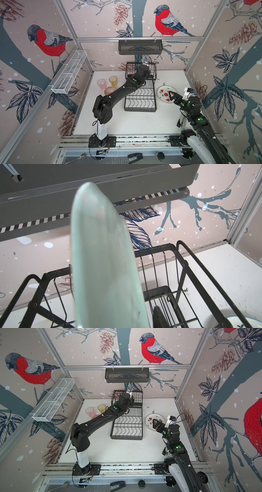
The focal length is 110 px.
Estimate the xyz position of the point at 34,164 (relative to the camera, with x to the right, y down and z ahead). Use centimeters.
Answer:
(-18.5, -14.6, 22.7)

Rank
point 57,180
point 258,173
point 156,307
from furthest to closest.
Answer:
point 258,173, point 57,180, point 156,307

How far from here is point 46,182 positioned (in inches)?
10.06

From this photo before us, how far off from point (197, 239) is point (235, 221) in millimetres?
195

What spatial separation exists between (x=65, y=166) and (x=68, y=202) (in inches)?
4.76

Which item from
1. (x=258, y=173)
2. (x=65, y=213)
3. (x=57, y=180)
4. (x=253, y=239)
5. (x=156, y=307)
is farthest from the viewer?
(x=253, y=239)

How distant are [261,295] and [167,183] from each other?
488 millimetres

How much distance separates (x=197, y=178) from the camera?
367 millimetres

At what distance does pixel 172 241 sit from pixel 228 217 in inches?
11.03

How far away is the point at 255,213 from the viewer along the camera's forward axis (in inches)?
17.59

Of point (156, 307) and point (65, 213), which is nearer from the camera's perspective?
point (156, 307)

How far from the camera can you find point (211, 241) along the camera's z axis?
1.852 feet

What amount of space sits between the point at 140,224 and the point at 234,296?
40.8 centimetres

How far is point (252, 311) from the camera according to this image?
0.319m

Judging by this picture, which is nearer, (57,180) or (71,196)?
(71,196)

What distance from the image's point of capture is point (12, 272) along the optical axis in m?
0.414

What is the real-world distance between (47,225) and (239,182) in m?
0.624

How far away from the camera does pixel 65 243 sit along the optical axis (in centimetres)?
40.0

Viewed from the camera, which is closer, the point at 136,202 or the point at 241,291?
the point at 136,202

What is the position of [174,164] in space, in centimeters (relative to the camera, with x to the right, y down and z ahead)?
(13.5, -23.1, 33.1)

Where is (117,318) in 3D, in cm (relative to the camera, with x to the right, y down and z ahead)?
(-1.0, 4.9, 8.0)

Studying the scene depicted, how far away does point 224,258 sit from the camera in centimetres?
47.3

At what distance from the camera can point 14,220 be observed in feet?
0.576
